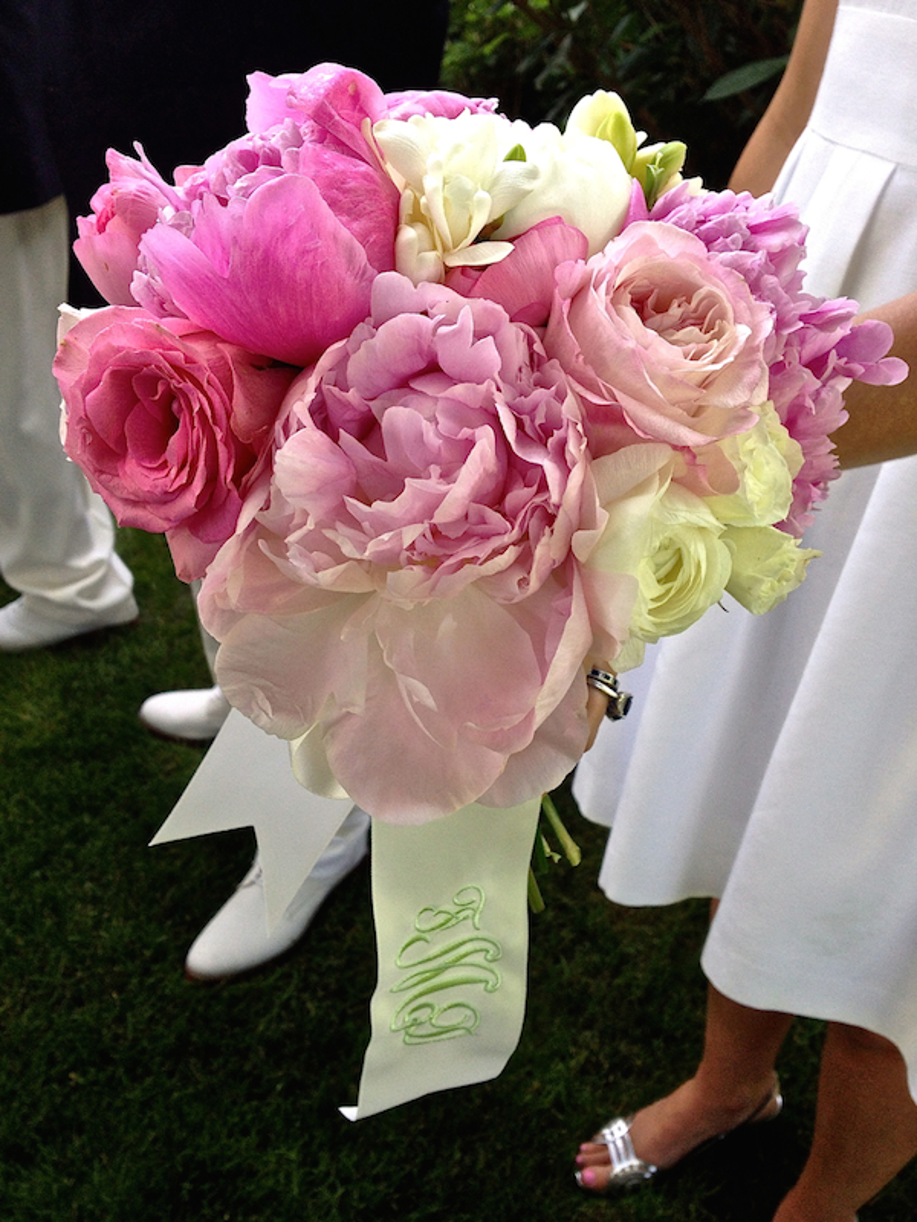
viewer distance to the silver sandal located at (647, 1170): 41.6 inches
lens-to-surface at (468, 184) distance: 18.5 inches
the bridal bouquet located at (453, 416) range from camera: 17.8 inches
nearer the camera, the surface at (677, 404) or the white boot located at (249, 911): the surface at (677, 404)
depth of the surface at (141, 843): 52.7 inches
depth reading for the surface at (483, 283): 18.9 inches
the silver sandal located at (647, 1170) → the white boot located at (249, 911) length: 16.0 inches
